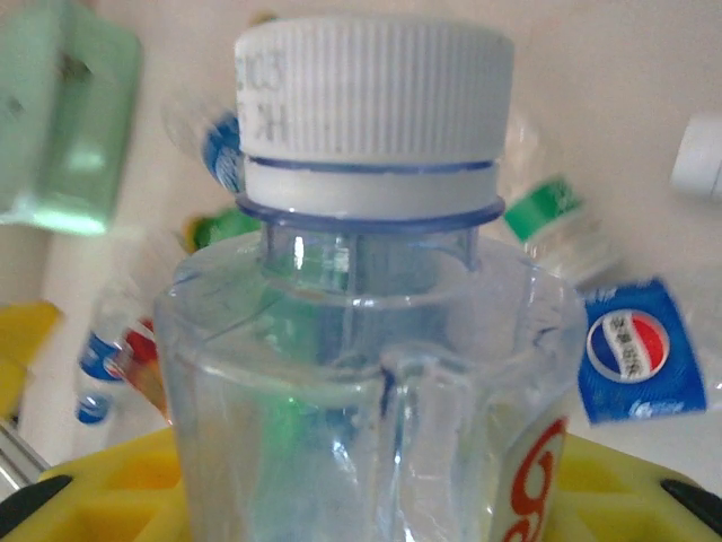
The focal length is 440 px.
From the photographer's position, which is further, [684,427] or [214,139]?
[214,139]

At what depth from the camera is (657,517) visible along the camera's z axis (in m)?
0.057

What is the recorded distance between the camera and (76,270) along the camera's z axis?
0.568 m

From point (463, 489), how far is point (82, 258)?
61.8 centimetres

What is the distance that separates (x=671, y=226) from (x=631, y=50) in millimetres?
96

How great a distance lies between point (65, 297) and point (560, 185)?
609 mm

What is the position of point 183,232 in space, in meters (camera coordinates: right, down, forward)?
(-0.145, -0.032, 0.365)

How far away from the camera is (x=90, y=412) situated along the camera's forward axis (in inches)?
19.02

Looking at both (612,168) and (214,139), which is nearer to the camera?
(612,168)

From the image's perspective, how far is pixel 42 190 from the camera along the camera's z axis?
458mm

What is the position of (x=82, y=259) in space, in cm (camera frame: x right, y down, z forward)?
(-35.2, -1.5, 56.1)

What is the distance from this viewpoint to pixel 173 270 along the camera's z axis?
0.337 m

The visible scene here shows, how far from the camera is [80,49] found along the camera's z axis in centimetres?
47.0

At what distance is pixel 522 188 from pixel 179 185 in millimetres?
360

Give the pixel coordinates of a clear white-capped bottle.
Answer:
(367, 339)

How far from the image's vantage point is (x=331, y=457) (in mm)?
66

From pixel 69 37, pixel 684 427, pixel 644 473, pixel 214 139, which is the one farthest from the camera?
pixel 69 37

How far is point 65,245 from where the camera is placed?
0.593 meters
